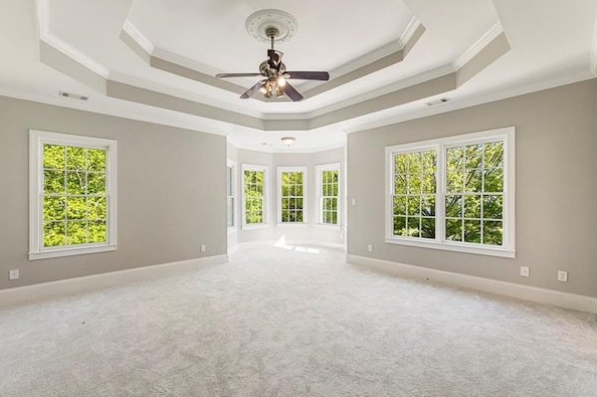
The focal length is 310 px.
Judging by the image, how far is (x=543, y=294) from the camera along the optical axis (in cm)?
376

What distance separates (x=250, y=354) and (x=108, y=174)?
3.72 metres

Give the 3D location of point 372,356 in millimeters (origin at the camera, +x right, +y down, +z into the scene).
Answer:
(598, 1277, 2466)

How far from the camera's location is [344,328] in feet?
9.86

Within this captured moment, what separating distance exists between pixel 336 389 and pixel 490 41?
11.9ft

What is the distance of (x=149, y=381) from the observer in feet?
6.96

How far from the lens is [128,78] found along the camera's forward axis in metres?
4.17

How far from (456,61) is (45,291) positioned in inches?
240

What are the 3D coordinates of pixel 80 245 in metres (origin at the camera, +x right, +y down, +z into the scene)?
(-3.16, 0.69, 4.38)

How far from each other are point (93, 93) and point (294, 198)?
17.8 feet

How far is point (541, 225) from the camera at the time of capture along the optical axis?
382cm

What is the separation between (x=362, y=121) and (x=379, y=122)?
31cm

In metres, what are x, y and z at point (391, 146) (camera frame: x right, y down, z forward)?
(1.63, -0.92, 5.41)

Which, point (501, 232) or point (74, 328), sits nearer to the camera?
point (74, 328)

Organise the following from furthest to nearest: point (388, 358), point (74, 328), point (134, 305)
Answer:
point (134, 305) > point (74, 328) > point (388, 358)

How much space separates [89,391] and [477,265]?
4582mm

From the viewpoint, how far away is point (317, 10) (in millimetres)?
3023

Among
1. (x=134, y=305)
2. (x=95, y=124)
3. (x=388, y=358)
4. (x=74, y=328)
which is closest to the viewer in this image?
(x=388, y=358)

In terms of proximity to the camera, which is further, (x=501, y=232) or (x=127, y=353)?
(x=501, y=232)

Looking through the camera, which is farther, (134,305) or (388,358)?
(134,305)

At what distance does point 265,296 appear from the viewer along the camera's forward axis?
3968 mm

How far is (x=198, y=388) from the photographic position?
204 cm

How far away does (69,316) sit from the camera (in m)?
3.30
